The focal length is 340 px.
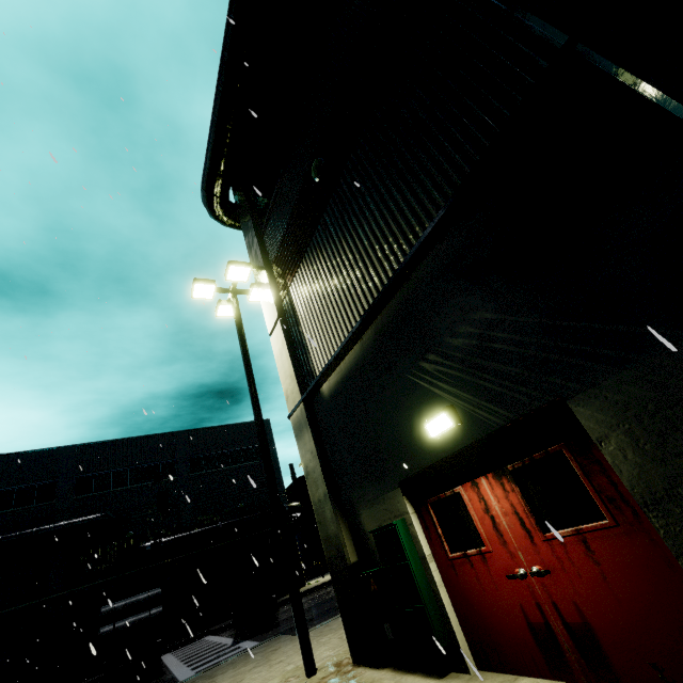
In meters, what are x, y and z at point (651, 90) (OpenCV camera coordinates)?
(2.39, -1.94, 2.63)

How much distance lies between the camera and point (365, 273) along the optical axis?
6.18m

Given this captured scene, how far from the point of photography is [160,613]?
15.2 m

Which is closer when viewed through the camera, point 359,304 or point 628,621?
point 628,621

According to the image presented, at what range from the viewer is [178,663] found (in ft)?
51.6

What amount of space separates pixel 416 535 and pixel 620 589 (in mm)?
2559

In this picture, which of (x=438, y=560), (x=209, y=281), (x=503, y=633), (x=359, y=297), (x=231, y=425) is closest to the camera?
(x=503, y=633)

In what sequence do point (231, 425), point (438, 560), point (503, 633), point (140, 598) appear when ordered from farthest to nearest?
point (231, 425), point (140, 598), point (438, 560), point (503, 633)

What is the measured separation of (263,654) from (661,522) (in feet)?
37.0

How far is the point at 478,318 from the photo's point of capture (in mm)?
4184

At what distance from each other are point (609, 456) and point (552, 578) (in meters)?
1.57

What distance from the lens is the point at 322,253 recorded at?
754 centimetres

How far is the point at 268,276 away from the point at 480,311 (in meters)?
7.11

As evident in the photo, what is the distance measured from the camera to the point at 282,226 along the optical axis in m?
9.51

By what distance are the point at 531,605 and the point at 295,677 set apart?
5668 millimetres

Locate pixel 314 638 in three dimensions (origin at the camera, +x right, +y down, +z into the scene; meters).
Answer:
(-0.74, 8.10, 9.31)

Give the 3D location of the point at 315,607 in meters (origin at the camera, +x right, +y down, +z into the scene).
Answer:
(-1.29, 13.15, 16.86)

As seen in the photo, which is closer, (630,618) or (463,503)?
(630,618)

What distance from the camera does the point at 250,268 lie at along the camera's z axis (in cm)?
1055

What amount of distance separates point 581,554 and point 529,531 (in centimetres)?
51

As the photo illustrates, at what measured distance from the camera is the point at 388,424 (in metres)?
5.65

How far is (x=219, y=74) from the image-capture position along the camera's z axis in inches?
377

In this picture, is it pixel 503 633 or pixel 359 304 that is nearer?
pixel 503 633
